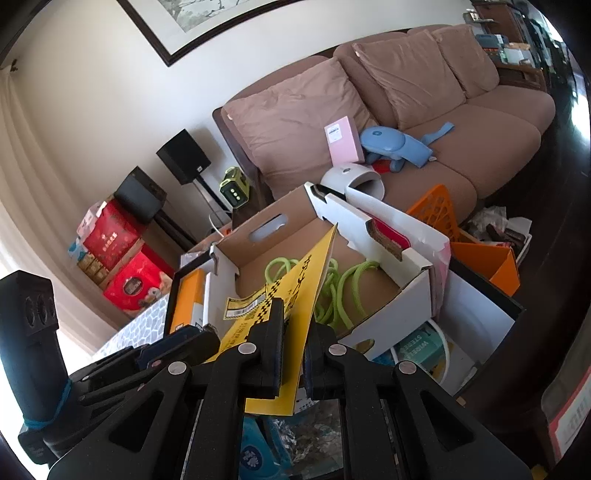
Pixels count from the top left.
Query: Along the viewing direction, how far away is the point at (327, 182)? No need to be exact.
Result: I'd say 67 centimetres.
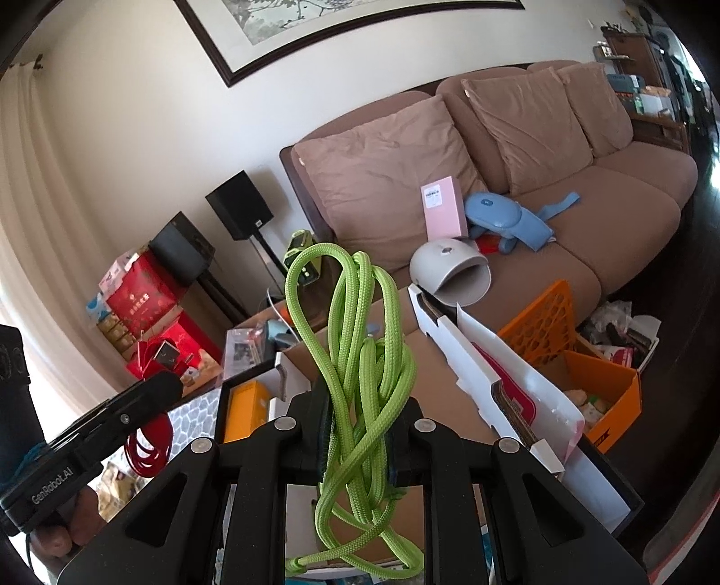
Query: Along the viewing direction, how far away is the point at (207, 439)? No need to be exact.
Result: I'd say 7 centimetres.
